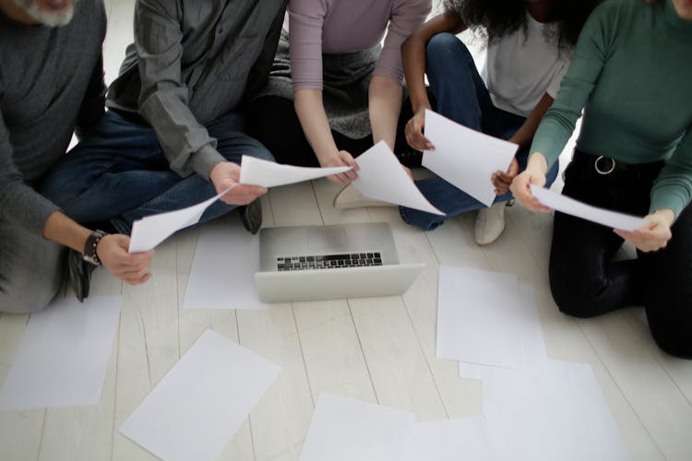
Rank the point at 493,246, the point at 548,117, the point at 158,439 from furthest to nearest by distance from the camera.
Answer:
the point at 493,246 → the point at 548,117 → the point at 158,439

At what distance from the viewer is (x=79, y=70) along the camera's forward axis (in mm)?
1232

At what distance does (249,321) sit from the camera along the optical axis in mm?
1267

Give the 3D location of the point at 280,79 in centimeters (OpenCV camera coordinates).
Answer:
(-18, -43, 154)

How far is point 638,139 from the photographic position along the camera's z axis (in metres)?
1.28

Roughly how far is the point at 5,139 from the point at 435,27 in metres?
1.06

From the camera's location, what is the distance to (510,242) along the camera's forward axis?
1546mm

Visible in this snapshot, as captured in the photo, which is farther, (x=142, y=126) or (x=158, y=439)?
(x=142, y=126)

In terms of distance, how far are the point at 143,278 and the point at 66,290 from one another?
35 centimetres

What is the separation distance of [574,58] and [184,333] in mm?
1082

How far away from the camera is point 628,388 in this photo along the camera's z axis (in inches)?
48.4

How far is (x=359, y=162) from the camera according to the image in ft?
4.03

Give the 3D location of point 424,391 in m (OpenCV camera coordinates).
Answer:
(0.17, 0.35, 1.18)

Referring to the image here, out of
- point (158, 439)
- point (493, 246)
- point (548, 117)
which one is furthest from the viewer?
point (493, 246)

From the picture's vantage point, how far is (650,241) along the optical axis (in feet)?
3.54

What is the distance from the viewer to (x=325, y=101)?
156 cm

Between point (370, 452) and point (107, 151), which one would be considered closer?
point (370, 452)

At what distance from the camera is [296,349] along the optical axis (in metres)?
1.22

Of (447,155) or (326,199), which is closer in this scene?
(447,155)

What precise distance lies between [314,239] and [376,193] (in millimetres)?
223

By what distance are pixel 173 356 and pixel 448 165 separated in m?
0.76

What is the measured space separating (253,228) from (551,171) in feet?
2.66

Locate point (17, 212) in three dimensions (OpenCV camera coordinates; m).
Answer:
(-0.65, -0.04, 1.06)
